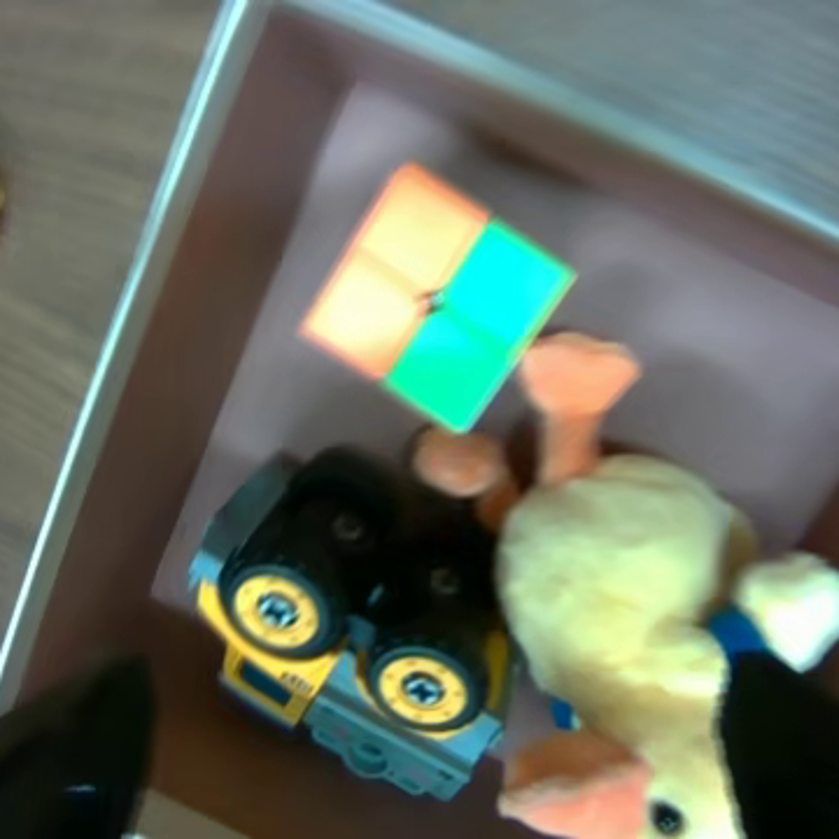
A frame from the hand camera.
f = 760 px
Q: gripper axis vs the pale plush toy: inside 1.5 inches?
A: nope
Q: Which way must you shift to be aligned with the yellow-wheeled toy truck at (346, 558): left or right?
A: left
Q: Say how far the tool tip is from the multicoloured puzzle cube. Answer in inches. Leave out the unit.
A: 4
Q: Ignoring left-right and up-down, how far ahead of the fingers along the gripper's pointing direction is the pale plush toy in inches? Leave out the unit.
A: 3
Q: Along the tool's pointing axis, how far past the tip is the yellow-wheeled toy truck in inches? Leave out the unit.
A: 4
